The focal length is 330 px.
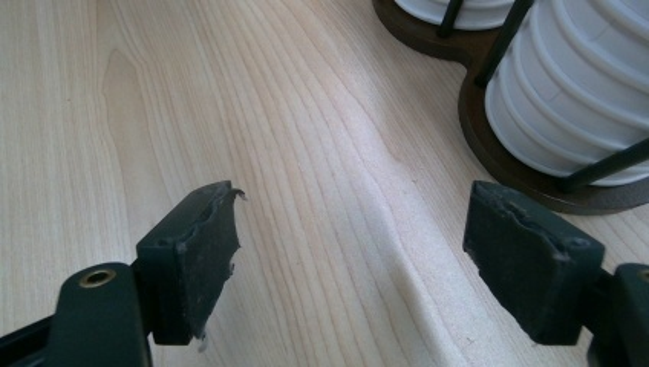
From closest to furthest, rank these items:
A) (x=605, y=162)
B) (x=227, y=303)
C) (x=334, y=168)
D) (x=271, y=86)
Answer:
(x=605, y=162) → (x=227, y=303) → (x=334, y=168) → (x=271, y=86)

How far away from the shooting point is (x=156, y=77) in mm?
201

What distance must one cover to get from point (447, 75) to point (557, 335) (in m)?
0.155

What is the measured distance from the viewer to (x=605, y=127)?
114 mm

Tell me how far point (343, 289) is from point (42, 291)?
143mm

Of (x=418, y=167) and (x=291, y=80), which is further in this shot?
(x=291, y=80)

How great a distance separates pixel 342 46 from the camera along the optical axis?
0.202 m

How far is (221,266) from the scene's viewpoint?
87 millimetres

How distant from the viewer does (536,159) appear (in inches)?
5.75

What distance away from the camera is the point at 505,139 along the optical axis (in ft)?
0.503

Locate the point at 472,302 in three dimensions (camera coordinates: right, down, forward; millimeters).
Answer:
(65, 52, 144)

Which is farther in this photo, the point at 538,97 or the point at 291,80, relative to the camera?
the point at 291,80

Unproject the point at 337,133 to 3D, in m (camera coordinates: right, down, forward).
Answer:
(0.007, -0.027, 0.179)

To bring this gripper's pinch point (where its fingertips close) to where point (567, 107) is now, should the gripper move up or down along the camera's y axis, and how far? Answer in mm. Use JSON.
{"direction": "up", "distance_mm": 34}

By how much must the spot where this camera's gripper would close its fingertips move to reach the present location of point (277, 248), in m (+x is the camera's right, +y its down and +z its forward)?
(-0.031, 0.024, 0.045)

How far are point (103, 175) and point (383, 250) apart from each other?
15.2cm

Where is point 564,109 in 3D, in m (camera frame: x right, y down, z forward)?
(0.088, -0.027, 0.121)

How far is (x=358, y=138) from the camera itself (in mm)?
178

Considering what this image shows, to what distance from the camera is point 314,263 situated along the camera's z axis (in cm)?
15.4

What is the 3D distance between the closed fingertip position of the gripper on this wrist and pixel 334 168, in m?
0.061

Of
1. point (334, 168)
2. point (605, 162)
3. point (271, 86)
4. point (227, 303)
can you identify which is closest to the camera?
point (605, 162)

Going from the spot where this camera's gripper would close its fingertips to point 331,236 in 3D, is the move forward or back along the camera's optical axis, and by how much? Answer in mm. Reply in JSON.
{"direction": "forward", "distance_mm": 46}

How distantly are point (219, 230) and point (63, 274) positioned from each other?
0.418 feet

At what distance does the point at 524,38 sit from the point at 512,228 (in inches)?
3.83

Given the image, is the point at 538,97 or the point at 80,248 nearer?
the point at 538,97

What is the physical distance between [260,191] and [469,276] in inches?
4.16

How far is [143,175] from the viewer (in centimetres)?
17.7
